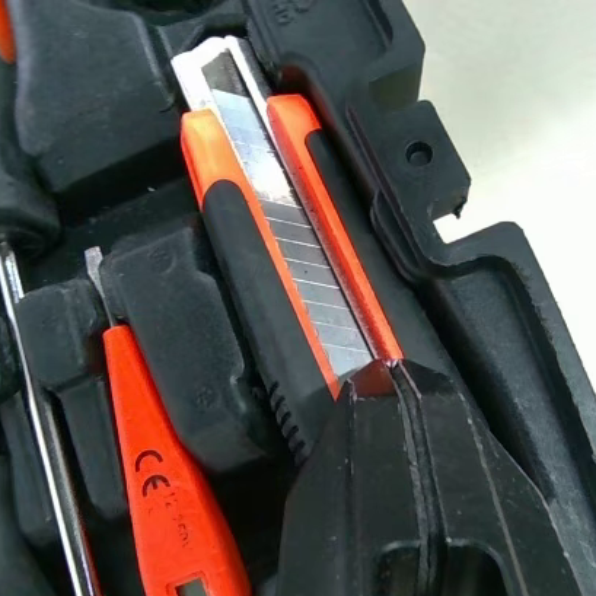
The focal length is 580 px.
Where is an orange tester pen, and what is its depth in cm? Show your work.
Position in the image: (165, 538)
Endpoints: (131, 516), (211, 494)
Span in pixels = √((211 − 131)² + (516 − 494)²) = 83 px
Physical span ≈ 1.4 cm
Distance = focal length × physical span / span in pixels = 580 × 1.4 / 83 = 9.8 cm
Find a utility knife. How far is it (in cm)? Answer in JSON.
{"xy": [271, 248], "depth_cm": 10.6}
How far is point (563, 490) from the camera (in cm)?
9.2
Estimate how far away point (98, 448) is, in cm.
10.4
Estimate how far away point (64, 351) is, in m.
0.106
